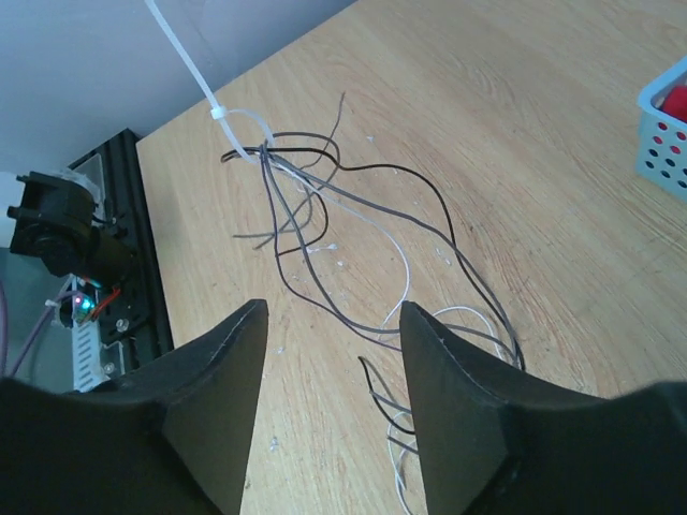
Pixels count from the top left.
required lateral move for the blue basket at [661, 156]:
Right.
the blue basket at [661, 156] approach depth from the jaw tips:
20 cm.
